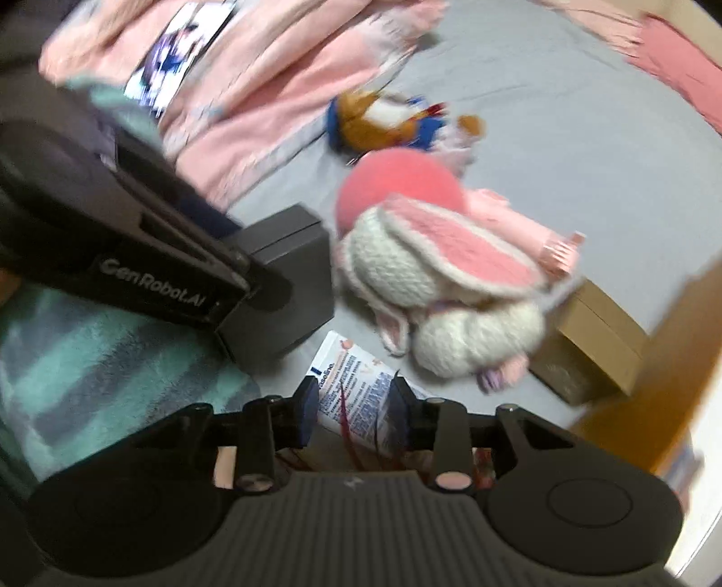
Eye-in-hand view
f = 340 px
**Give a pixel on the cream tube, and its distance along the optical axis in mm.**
(357,389), 194 mm

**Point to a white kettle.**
I can't find the white kettle in this picture.

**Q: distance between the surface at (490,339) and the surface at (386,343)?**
Roughly 77 mm.

